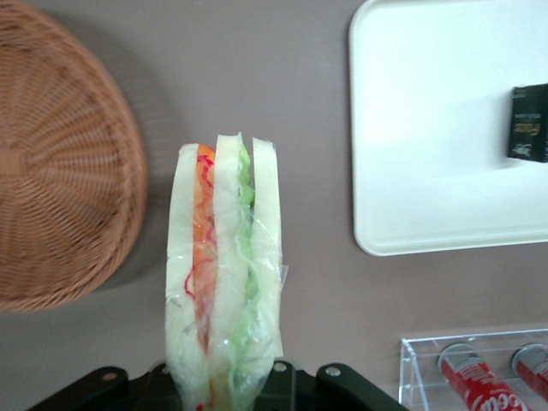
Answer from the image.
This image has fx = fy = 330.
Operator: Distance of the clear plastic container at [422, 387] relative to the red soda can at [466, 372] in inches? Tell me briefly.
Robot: About 2.9 in, straight-line.
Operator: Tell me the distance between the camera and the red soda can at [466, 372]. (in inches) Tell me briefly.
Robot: It's about 15.1 in away.
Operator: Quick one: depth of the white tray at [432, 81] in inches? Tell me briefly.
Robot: Close to 13.3 in.
